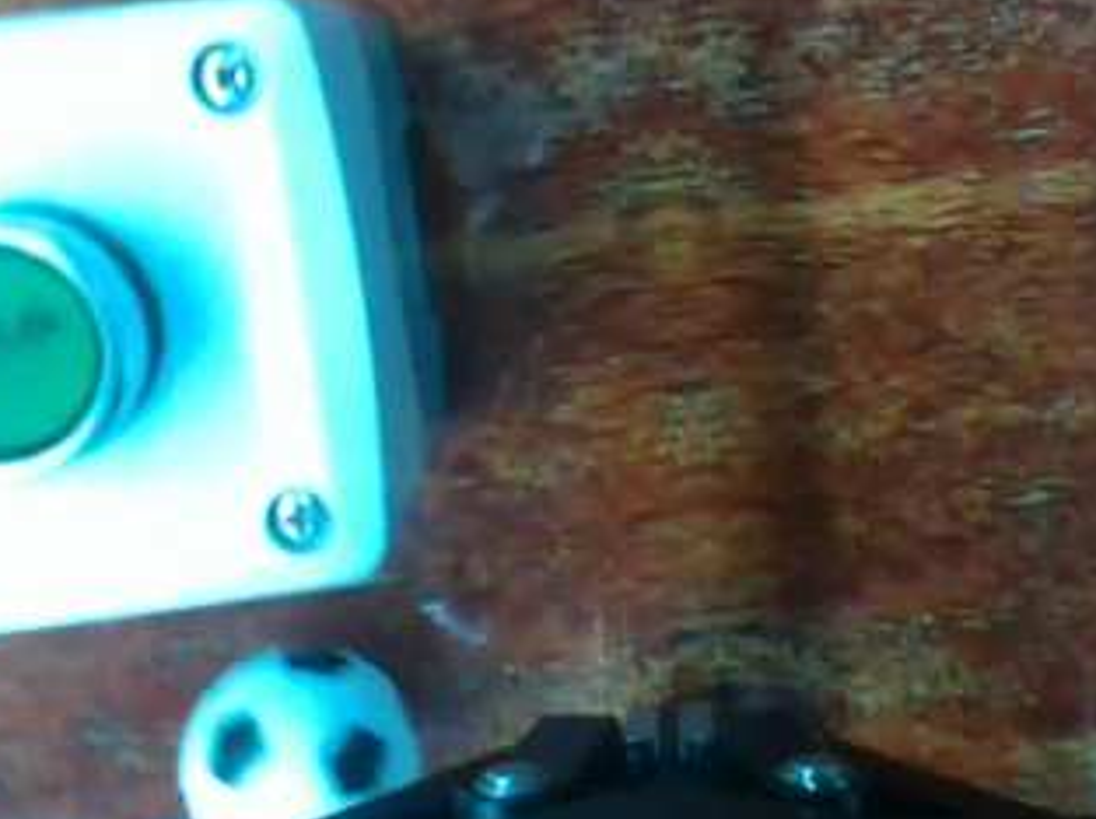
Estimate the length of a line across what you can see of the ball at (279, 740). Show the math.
Physical size ≈ 3.7 cm
Edge pixels: (180, 780), (398, 693)
Size in pixels = sqrt((398 - 180)^2 + (780 - 693)^2) = 235 px
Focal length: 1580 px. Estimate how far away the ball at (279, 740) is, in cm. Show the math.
Depth = focal length * physical size / size in pixels = 1580 * 3.7 / 235 = 24.9 cm
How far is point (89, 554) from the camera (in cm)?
18.5
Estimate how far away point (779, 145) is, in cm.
25.6
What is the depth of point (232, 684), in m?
0.26
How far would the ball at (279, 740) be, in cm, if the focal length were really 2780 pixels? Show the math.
Depth = focal length * physical size / size in pixels = 2780 * 3.7 / 235 = 43.8 cm
